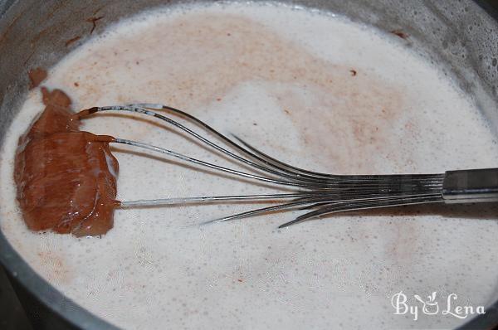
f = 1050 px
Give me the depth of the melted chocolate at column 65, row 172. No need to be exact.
~48 cm
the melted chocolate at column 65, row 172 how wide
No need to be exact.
~5 cm
